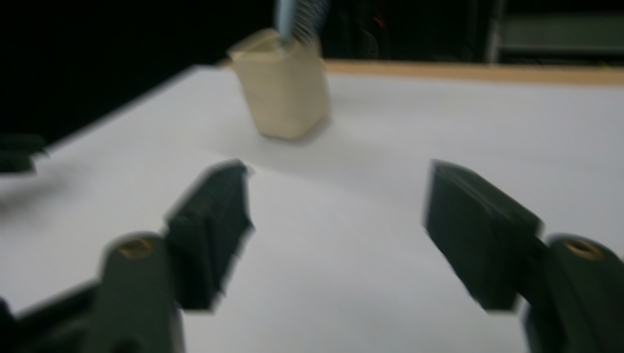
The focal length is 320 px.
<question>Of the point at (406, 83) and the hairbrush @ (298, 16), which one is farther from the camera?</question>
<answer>The point at (406, 83).</answer>
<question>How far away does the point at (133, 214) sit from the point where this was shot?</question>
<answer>341 mm.</answer>
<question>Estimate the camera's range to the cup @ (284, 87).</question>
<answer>333 mm.</answer>
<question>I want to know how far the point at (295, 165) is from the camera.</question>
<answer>350 mm.</answer>
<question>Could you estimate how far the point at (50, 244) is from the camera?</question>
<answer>328 mm.</answer>
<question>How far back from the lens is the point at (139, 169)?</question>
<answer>410 mm.</answer>
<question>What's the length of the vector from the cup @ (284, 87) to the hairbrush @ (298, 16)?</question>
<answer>68 mm.</answer>
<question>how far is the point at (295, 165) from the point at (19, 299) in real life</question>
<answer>274 mm.</answer>
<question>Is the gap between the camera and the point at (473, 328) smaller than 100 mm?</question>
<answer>Nope.</answer>
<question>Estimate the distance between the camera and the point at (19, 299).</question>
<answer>277 mm.</answer>
